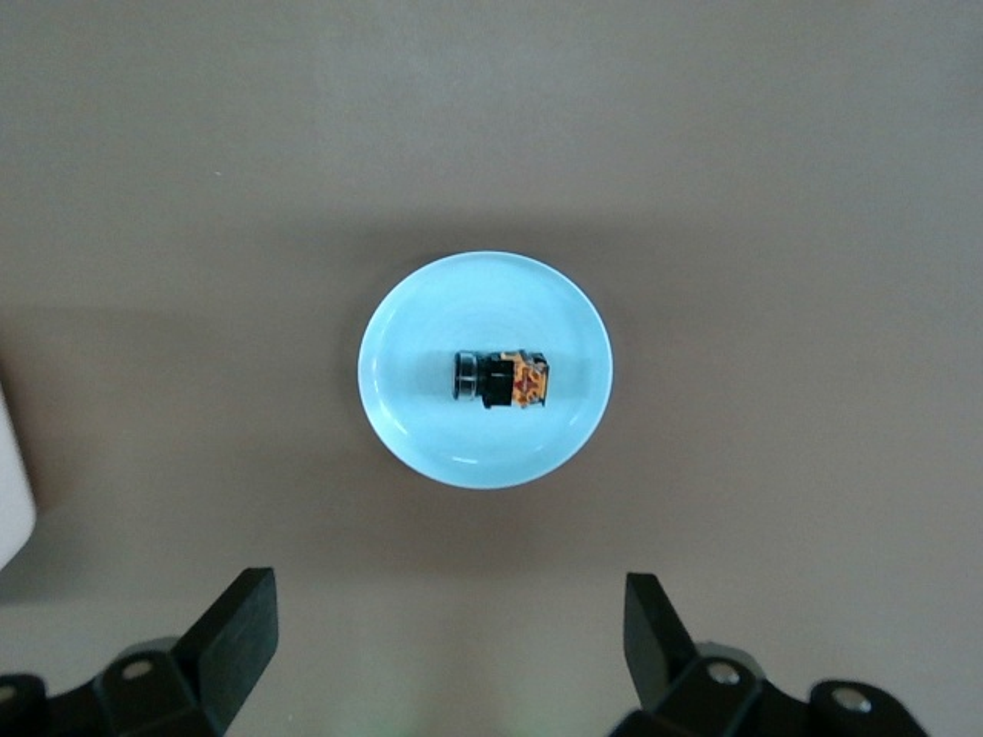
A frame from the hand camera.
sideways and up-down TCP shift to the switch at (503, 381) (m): right by 0.019, then up by 0.021
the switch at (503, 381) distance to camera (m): 0.427
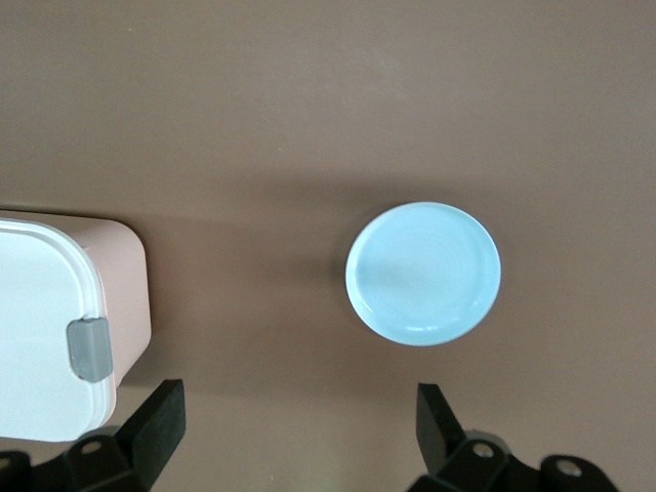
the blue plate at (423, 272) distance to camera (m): 0.492
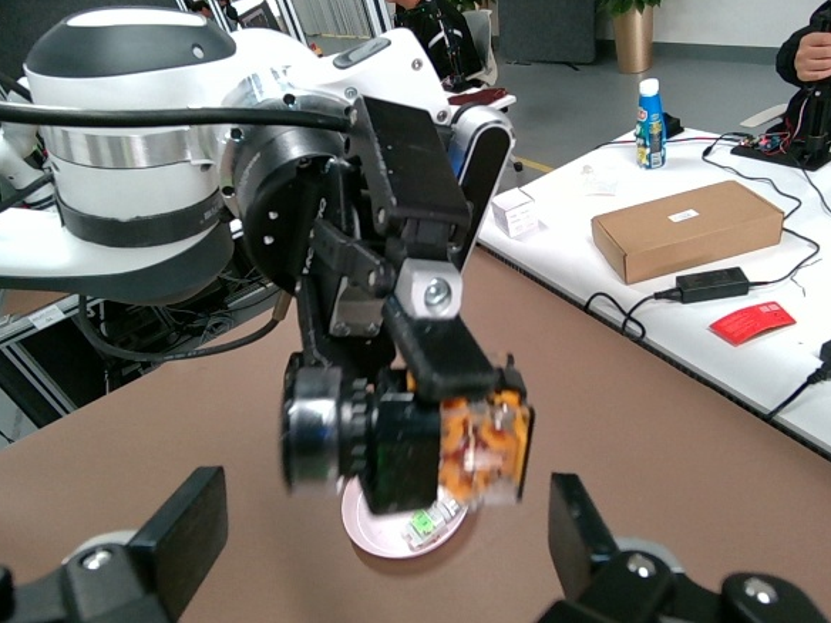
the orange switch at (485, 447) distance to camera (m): 0.193
